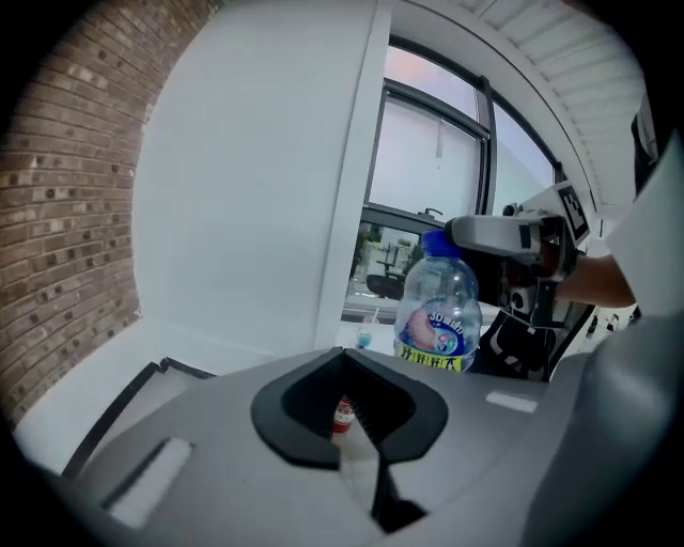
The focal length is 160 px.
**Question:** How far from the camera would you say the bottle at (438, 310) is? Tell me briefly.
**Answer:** The depth of the bottle at (438, 310) is 4.7 inches.

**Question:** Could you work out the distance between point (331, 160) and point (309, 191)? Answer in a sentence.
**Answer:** The actual distance between point (331, 160) and point (309, 191) is close to 5.4 inches.

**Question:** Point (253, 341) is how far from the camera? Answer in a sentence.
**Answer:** The distance between the camera and point (253, 341) comes out to 25.6 inches.

